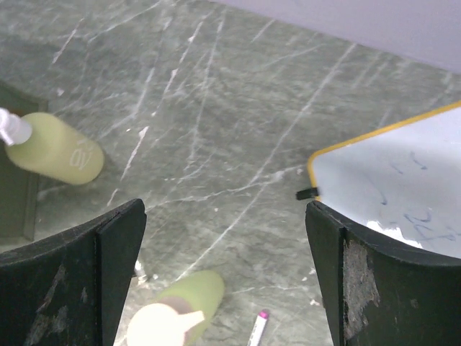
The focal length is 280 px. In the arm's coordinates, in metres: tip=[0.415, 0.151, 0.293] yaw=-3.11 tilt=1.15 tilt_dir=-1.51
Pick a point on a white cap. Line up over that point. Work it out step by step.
White cap: at (157, 324)
Where the gripper would land: (247, 233)
Error right in the image ≈ -0.069 m
Error up in the image ≈ -0.083 m
Image right, in the arm's axes = (cos(yaw), sin(yaw)) = (cos(-3.11), sin(-3.11)) = (-1.000, -0.032)
Image up, in the arm's axes = (-sin(yaw), cos(yaw)) = (0.032, -1.000)
Move = error right × image right + error up × image up = -0.069 × (-1.000, -0.032) + (-0.083) × (0.032, -1.000) = (0.066, 0.085) m
Goal = tip + move = (0.415, 0.151) + (0.066, 0.085) = (0.481, 0.236) m
Length of the move = √(0.066² + 0.085²) = 0.108 m
Lined up before moving (within 0.02 m)? 0.108 ≥ 0.02, so no
